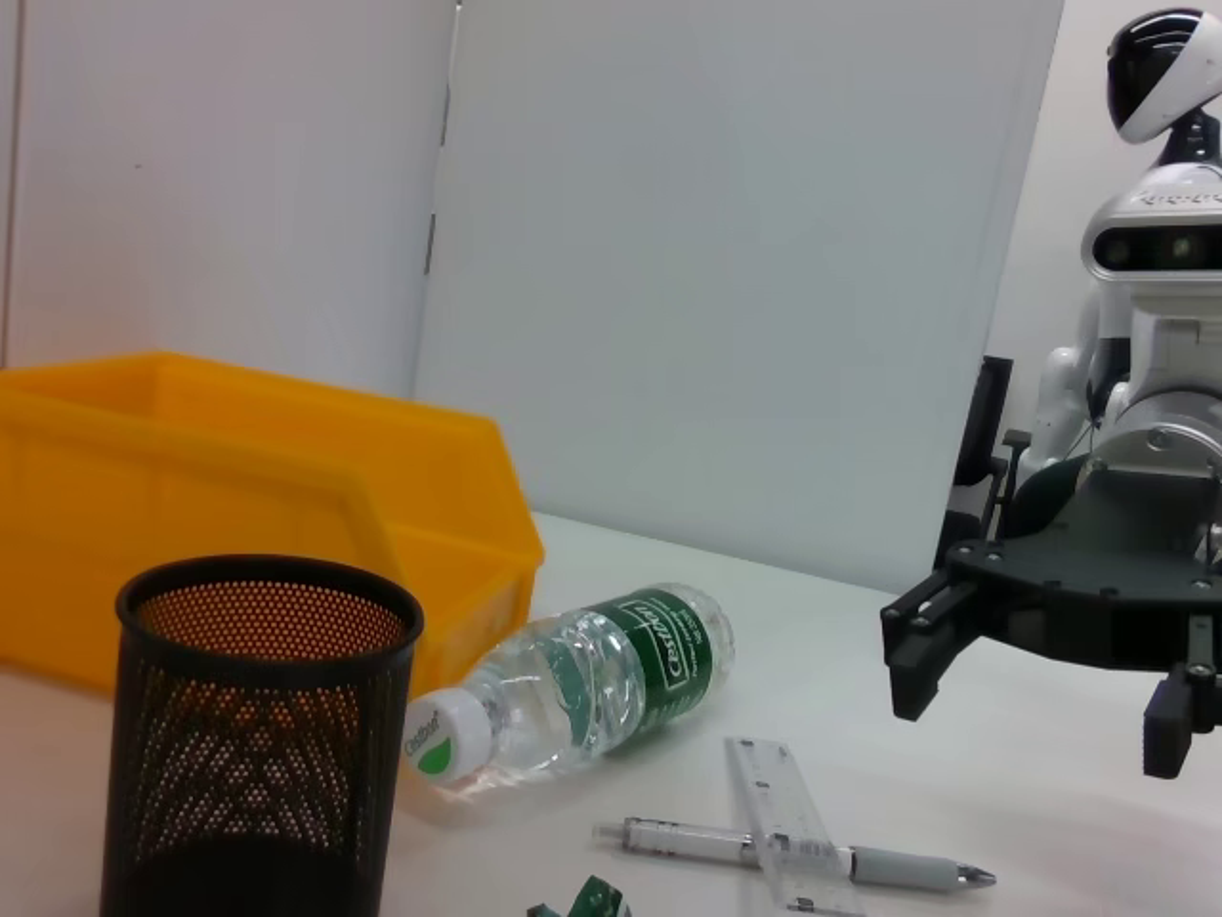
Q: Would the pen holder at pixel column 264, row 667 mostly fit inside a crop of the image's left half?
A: yes
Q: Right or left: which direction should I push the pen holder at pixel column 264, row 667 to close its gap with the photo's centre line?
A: right
